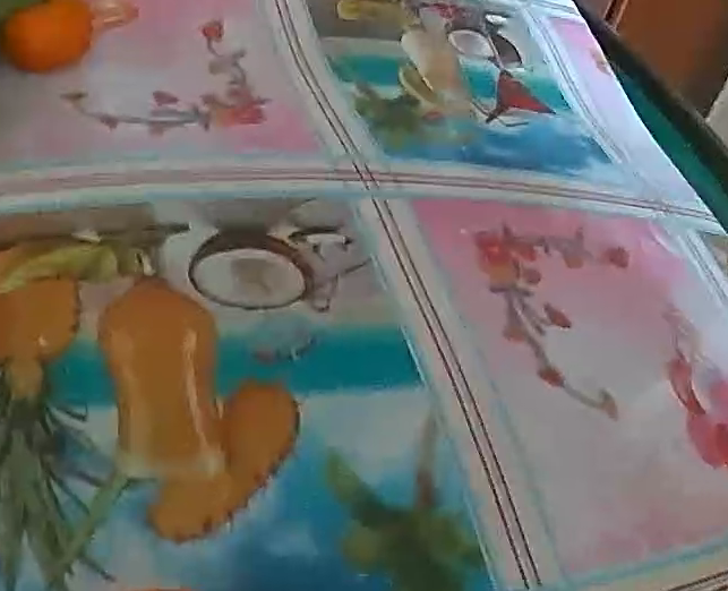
Which one is farther, camera-wise: the spot at pixel [666, 22] or the spot at pixel [262, 137]?
the spot at pixel [666, 22]

Which one is farther, camera-wise: the worktop located at [557, 352] or the spot at pixel [348, 470]?
the worktop located at [557, 352]

Which one is farther, camera-wise: the spot at pixel [667, 315] or the spot at pixel [25, 306]?
the spot at pixel [667, 315]

Which one is farther, camera-wise: the spot at pixel [477, 119] or the spot at pixel [208, 187]?
the spot at pixel [477, 119]

Give the 3D distance separating the worktop located at [557, 352] and the spot at pixel [262, 137].
I'd say 115mm.

What's the length of the vector from the spot at pixel [348, 470] to the spot at pixel [667, 315]?
It's about 143mm.

